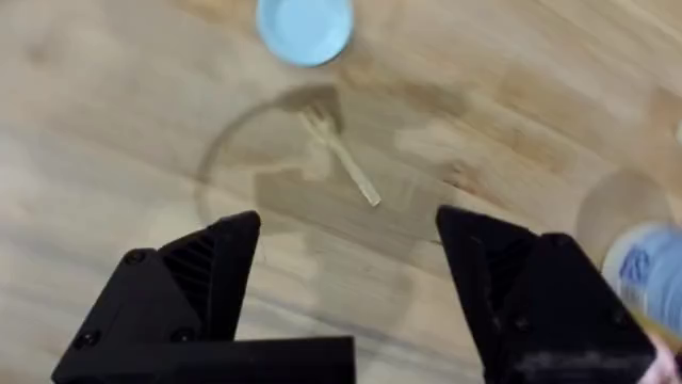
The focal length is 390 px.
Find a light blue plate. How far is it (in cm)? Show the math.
Pixel: (304, 26)
Edges: (260, 33), (351, 33)
Apparent size = 351 - 260 = 91 px
Real size ~ 7.7 cm
Distance = focal length * real size / apparent size = 390 * 7.7 / 91 = 33.0 cm
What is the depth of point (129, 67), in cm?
32.6
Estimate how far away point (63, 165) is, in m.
0.331
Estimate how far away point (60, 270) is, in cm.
34.7
